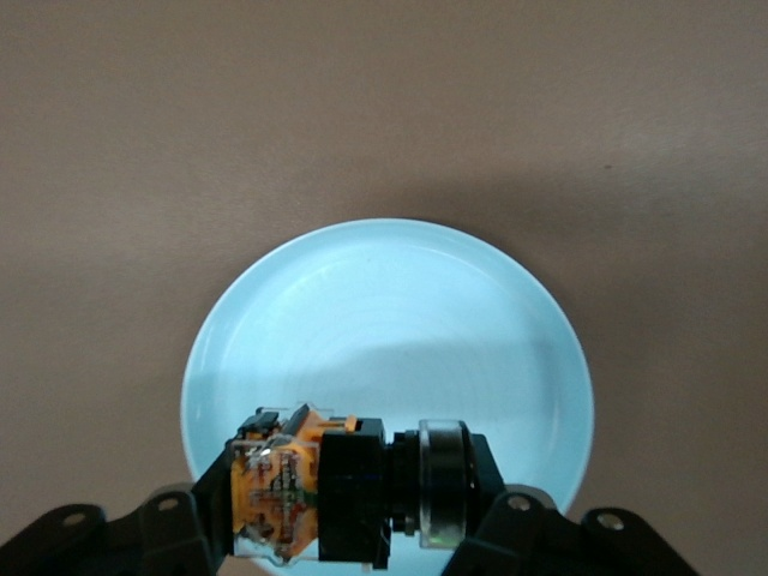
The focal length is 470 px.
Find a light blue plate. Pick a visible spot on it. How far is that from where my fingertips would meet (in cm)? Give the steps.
Where the fingertips would meet: at (358, 469), depth ≈ 16.4 cm
Light blue plate: at (401, 323), depth ≈ 21.2 cm
Ahead = object depth - fingertip depth = 21.2 - 16.4 = 4.8 cm
Right of the fingertips ≈ 1.6 cm
Down from the fingertips ≈ -4.9 cm
Straight-line distance = √(ahead² + right² + down²) = √(4.8² + 1.6² + (-4.9)²) = 7.0 cm
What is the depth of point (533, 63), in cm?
20.1
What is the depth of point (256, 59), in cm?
20.2
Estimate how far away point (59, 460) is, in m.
0.235
